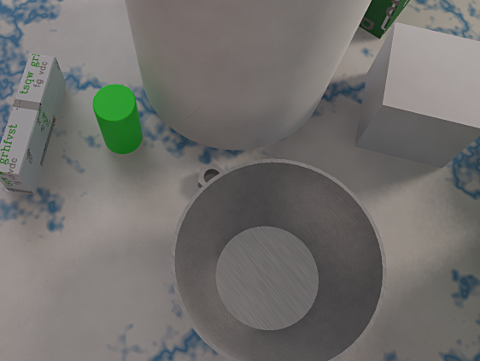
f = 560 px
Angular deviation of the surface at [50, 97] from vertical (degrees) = 0
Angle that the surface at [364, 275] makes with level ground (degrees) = 66
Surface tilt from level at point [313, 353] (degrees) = 67
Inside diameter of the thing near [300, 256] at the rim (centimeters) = 10.3
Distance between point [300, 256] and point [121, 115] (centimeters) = 13.1
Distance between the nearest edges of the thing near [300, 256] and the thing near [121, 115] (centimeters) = 6.1
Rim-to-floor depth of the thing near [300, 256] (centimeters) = 4.6
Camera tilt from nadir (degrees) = 21
